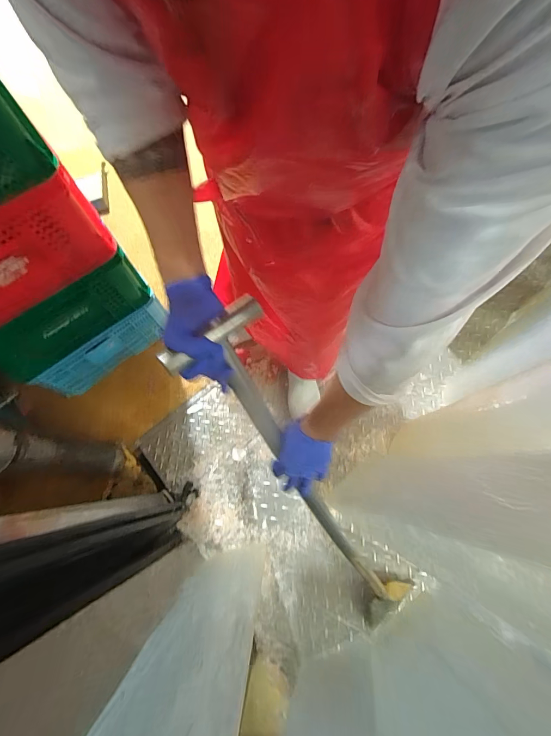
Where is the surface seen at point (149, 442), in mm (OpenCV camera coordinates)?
(-470, 279, 1250)

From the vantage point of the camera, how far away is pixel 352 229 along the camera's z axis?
45.0 cm

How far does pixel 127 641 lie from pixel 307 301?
66.1 cm

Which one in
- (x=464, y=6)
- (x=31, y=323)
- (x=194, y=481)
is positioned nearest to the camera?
(x=464, y=6)

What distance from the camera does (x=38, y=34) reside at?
28.9cm

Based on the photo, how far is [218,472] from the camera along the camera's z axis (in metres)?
1.196

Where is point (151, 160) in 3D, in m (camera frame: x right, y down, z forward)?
(-0.137, -0.229, 0.369)

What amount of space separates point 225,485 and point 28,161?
3.318 ft

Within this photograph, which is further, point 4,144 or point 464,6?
point 4,144

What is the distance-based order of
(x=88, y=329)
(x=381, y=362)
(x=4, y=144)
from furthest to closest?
(x=88, y=329)
(x=4, y=144)
(x=381, y=362)

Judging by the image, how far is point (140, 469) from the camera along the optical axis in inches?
48.01

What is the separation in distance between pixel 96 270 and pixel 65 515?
632 millimetres

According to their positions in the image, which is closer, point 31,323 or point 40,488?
point 31,323

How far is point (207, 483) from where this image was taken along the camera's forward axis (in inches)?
46.53

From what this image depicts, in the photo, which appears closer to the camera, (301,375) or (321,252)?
(321,252)

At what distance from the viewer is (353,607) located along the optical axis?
1.030 m

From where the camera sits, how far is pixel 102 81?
311 millimetres

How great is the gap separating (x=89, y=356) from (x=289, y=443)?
0.900m

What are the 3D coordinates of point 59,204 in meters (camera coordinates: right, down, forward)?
(-0.492, -0.372, 0.764)

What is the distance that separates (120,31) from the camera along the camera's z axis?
0.276 meters

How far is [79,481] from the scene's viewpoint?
1.363 m

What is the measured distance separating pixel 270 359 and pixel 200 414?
0.341 m

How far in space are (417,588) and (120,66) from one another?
132.6 centimetres
